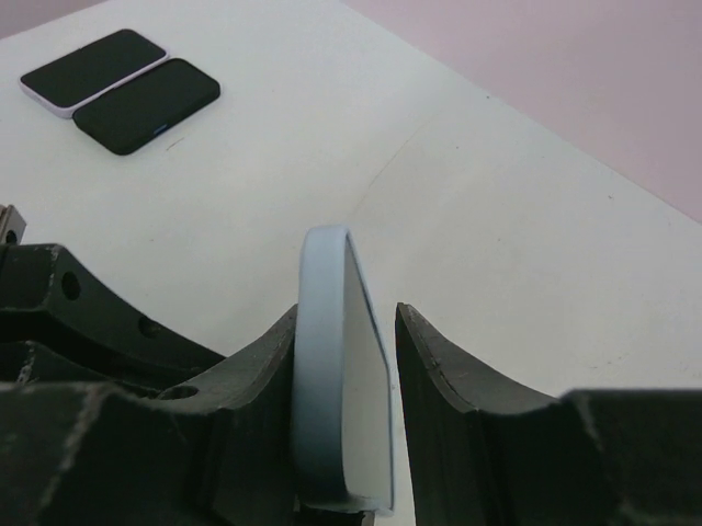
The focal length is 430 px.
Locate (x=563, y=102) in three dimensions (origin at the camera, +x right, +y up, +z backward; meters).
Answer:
(0.281, 0.222, -0.576)

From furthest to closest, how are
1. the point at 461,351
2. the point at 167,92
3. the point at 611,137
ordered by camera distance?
the point at 611,137 > the point at 167,92 > the point at 461,351

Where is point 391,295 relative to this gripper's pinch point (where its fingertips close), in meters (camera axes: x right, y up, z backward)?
(0.035, -0.012, -0.270)

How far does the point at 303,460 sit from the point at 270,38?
0.618 metres

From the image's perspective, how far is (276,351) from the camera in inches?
3.99

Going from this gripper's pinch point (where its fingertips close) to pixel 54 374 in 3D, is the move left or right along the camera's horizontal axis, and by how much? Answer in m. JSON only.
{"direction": "left", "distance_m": 0.076}

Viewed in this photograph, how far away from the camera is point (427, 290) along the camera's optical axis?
43.0cm

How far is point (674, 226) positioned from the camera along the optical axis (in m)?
0.558

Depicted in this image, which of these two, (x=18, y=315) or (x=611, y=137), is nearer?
(x=18, y=315)

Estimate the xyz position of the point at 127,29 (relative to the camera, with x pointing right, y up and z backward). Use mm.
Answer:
(-282, 293, -523)

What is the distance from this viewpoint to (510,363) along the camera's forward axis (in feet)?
1.333

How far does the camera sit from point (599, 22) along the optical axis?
0.496 m

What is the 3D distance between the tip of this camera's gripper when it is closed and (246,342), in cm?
24.1

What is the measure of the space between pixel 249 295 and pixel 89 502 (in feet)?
1.189

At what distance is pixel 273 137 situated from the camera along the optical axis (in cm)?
49.6

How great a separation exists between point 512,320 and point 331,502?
0.368 meters

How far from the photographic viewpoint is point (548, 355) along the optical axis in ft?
1.376

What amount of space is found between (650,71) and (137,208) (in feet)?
1.938

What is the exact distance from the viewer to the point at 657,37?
0.476 m

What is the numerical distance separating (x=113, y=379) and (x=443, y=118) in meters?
0.537

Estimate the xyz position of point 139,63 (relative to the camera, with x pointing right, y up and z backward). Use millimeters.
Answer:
(-253, 238, -497)

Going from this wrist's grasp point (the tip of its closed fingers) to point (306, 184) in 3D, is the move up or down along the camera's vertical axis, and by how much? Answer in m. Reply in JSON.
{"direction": "up", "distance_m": 0.106}

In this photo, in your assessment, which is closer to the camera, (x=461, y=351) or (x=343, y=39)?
(x=461, y=351)

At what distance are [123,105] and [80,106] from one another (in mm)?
42

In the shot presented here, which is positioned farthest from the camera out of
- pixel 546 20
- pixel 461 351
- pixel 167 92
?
pixel 546 20

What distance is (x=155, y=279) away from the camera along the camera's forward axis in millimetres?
379

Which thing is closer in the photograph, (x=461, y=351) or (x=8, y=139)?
(x=461, y=351)
